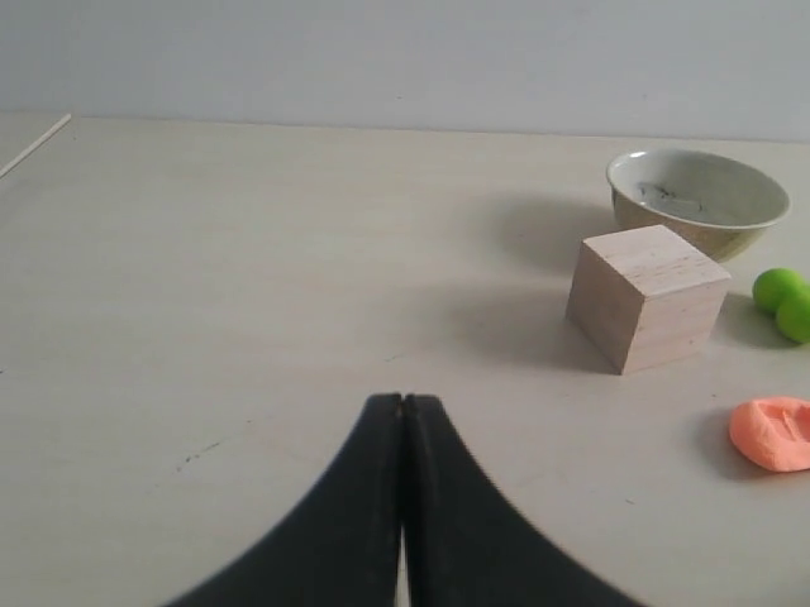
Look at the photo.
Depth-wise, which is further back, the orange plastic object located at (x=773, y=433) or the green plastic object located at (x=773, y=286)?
green plastic object
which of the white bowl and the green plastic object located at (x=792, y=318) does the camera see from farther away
white bowl
